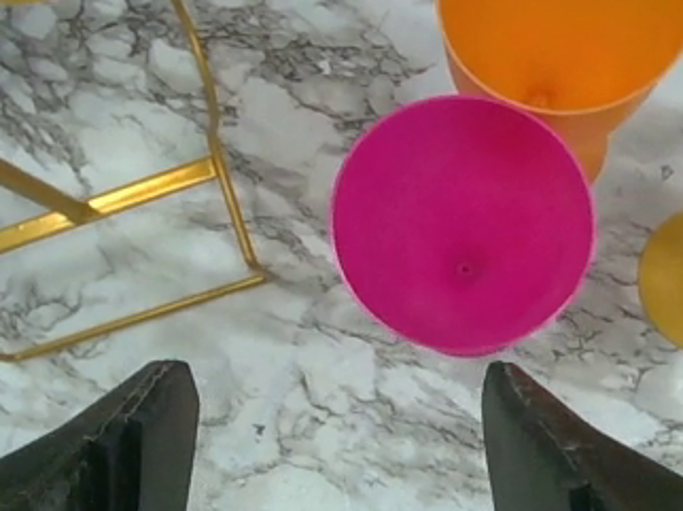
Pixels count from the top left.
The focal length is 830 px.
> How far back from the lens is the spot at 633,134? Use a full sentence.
The distance from the camera to the spot at 633,134 is 42.0 cm.
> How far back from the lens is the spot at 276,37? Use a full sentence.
The distance from the camera to the spot at 276,37 is 46.0 cm.
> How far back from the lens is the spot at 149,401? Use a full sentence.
The distance from the camera to the spot at 149,401 is 12.0 cm.
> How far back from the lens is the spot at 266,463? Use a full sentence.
The distance from the camera to the spot at 266,463 is 42.7 cm.
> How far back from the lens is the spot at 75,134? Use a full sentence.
The distance from the camera to the spot at 75,134 is 47.1 cm.
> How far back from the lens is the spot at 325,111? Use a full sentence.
The distance from the camera to the spot at 325,111 is 44.9 cm.
